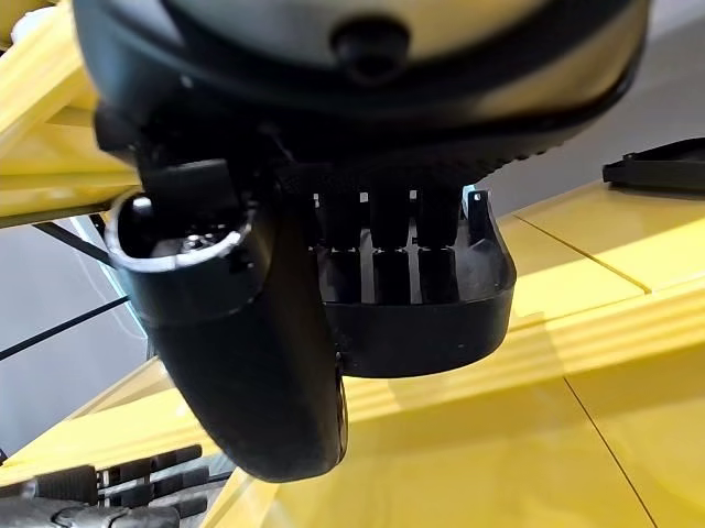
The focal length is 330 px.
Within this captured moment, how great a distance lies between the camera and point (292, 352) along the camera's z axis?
71 millimetres

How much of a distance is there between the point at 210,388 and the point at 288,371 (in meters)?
0.017

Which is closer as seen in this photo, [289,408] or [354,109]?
[354,109]

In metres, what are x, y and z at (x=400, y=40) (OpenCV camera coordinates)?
(0.007, -0.031, 0.043)

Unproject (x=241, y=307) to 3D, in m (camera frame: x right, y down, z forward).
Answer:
(-0.020, 0.006, 0.061)

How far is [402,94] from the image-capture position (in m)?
0.049

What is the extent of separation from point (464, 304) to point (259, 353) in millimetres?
68

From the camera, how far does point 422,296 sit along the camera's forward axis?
0.390 ft

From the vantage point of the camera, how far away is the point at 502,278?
0.396 ft

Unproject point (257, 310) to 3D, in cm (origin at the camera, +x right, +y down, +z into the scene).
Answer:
(-1.8, 0.7, 6.3)

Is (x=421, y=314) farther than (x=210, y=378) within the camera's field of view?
Yes

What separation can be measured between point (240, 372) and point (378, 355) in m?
0.057

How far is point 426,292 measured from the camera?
0.122m

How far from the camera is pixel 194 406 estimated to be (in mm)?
75

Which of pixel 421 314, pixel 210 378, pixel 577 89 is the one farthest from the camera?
pixel 421 314

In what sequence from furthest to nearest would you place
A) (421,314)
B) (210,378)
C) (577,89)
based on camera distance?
(421,314)
(210,378)
(577,89)

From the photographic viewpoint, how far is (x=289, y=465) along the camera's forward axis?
85mm

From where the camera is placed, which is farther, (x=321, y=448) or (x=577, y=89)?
(x=321, y=448)

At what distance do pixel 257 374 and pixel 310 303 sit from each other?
0.019m

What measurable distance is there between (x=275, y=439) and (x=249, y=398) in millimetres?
15

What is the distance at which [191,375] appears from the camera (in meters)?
0.068

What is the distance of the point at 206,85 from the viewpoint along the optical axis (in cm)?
4.7
